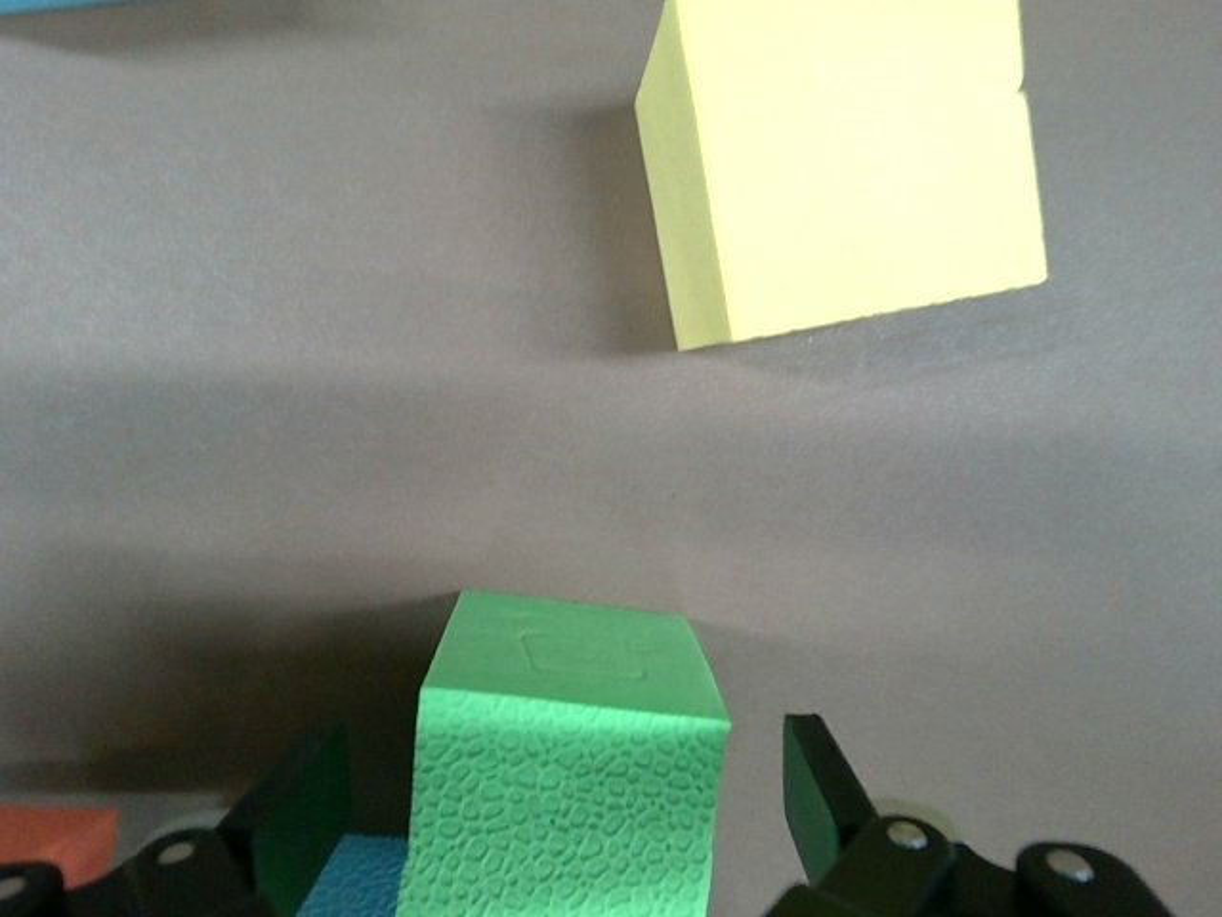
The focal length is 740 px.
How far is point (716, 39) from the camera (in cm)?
12.5
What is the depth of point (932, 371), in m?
0.196
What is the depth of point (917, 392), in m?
0.197
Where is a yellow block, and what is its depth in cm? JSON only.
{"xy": [837, 144], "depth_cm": 12.9}
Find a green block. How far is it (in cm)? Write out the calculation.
Location: (575, 725)
Endpoints: (416, 751), (718, 783)
Apparent size = sqrt((718 - 416)^2 + (783 - 751)^2) = 304 px
Real size: about 5.6 cm
Distance = focal length * real size / apparent size = 740 * 5.6 / 304 = 13.6 cm
